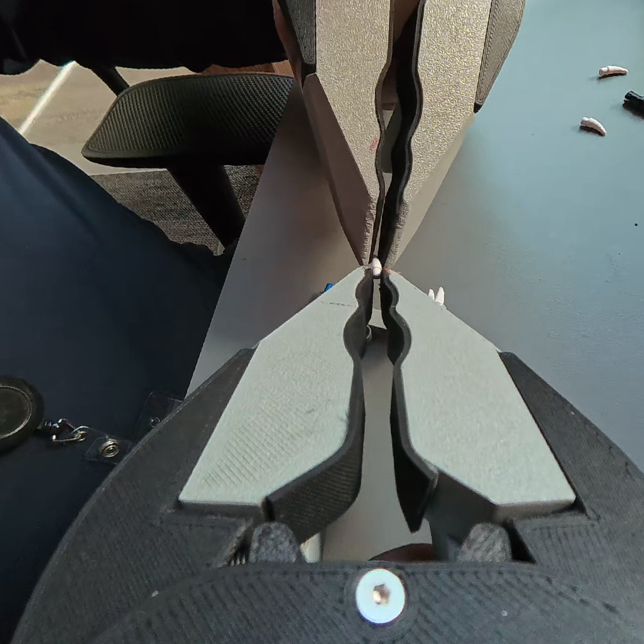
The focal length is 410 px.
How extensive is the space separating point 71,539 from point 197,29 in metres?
0.299

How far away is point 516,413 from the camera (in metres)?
0.076

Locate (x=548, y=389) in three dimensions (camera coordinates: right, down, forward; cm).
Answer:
(4.8, 1.4, 8.0)

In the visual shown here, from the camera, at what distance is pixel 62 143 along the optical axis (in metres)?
1.749

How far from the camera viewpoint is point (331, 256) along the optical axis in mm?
205

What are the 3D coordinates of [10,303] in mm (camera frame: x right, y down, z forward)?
(-147, -10, 225)

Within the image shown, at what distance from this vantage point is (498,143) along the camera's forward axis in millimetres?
199

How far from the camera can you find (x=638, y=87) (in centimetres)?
18.4

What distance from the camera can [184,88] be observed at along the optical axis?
37.1 centimetres

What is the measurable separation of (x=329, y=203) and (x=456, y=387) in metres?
0.159

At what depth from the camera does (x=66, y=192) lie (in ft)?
0.948

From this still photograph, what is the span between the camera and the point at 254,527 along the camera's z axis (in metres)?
0.065

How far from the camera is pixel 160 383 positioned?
10.53 inches

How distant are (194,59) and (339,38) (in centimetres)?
20.9

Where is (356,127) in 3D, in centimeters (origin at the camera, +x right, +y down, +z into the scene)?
(1.3, -6.4, 13.3)
